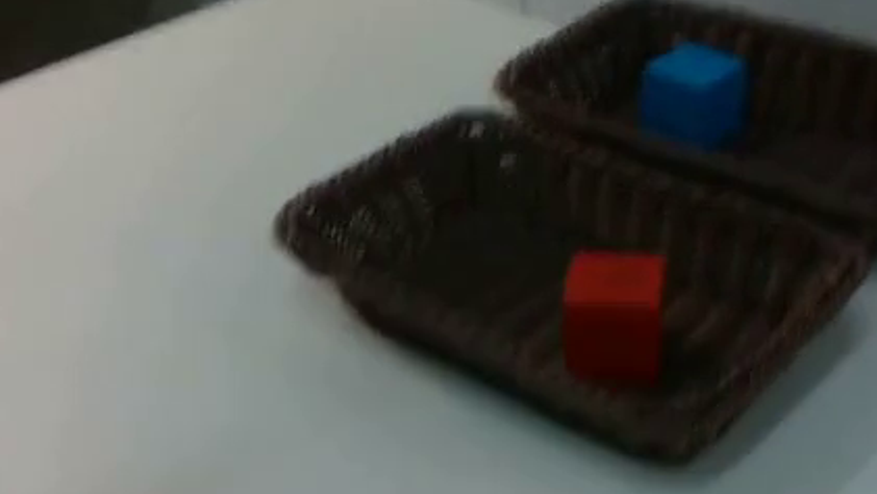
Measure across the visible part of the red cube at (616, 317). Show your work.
Real size ≈ 4.9 cm
Opposite edges: (563, 315), (661, 320)
Size in the image = √((661 − 563)² + (320 − 315)²) = 98 px
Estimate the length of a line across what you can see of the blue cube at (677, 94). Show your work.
Real size ≈ 6.8 cm
Opposite edges: (640, 92), (744, 100)
Size in the image = √((744 − 640)² + (100 − 92)²) = 104 px
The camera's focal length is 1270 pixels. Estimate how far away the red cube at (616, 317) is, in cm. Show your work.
Depth = focal length × real size / size in the image = 1270 × 4.9 / 98 = 63.5 cm
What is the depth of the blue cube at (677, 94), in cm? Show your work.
Depth = focal length × real size / size in the image = 1270 × 6.8 / 104 = 83.0 cm
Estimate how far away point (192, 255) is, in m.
0.799
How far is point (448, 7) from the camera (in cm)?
108.7
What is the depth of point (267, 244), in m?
0.804
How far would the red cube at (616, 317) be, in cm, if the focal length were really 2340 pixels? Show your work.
Depth = focal length × real size / size in the image = 2340 × 4.9 / 98 = 117.0 cm
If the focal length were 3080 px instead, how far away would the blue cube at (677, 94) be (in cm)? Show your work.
Depth = focal length × real size / size in the image = 3080 × 6.8 / 104 = 201.4 cm
